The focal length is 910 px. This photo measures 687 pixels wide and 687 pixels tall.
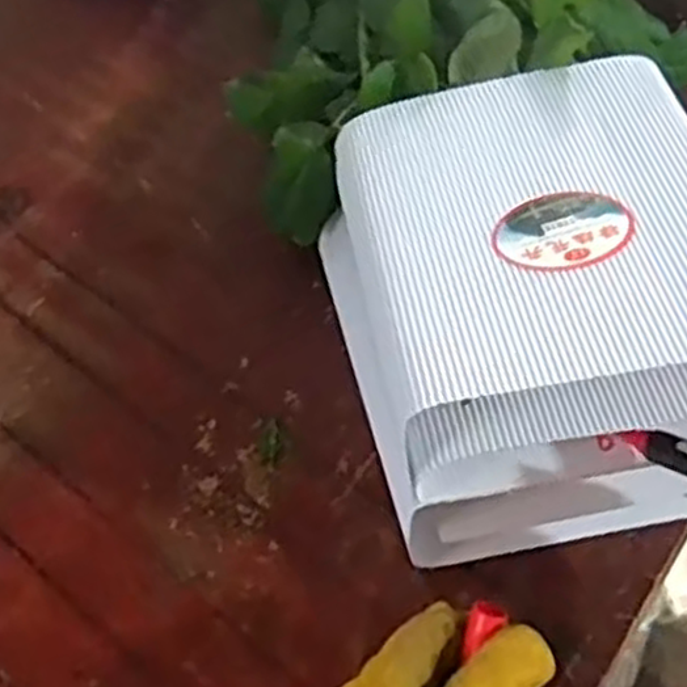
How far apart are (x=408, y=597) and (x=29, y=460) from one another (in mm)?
249

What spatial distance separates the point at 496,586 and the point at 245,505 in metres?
0.152

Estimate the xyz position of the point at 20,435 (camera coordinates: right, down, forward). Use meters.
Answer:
(-0.204, 0.057, 0.585)

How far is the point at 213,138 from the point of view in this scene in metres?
0.693

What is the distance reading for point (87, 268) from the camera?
25.23 inches

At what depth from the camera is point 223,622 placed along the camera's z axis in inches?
20.60

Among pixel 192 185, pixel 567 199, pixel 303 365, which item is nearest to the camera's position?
pixel 567 199

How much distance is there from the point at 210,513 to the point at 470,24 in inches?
13.24

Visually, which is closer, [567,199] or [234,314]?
[567,199]

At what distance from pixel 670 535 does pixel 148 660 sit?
297mm

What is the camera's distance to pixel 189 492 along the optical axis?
0.559 meters

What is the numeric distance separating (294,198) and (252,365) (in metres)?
0.112

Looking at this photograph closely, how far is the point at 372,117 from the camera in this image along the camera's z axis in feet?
1.715

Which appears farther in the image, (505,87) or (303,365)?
(303,365)

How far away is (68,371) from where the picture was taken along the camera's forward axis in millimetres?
603

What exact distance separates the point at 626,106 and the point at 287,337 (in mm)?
255

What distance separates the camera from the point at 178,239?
25.46 inches

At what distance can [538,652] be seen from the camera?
415 mm

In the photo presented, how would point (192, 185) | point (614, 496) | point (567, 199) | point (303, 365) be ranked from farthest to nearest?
point (192, 185), point (303, 365), point (614, 496), point (567, 199)

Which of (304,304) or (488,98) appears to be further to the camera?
(304,304)

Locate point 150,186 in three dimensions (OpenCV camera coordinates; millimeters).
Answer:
(-145, -118, 677)

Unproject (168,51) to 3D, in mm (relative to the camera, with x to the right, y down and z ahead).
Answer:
(-147, -245, 748)

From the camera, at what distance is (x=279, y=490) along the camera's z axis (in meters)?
0.555
